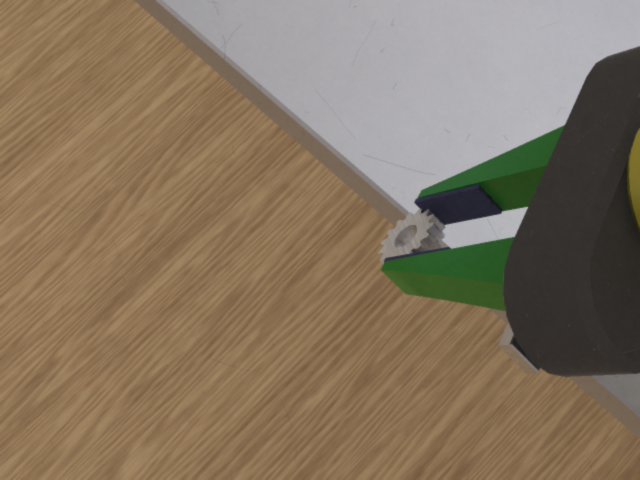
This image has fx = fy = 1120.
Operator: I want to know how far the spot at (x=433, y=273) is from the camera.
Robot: It's 41.8 cm away.
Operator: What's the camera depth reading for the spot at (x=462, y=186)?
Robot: Its depth is about 44.6 cm.
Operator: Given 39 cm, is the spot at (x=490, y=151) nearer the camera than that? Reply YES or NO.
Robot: NO
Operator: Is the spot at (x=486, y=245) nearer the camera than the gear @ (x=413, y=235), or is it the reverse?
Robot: The closer one is the spot at (x=486, y=245).
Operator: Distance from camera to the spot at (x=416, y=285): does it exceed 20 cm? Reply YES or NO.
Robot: YES
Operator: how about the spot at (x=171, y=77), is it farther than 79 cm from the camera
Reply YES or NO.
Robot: YES
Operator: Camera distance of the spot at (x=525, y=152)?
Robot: Around 42.8 cm.
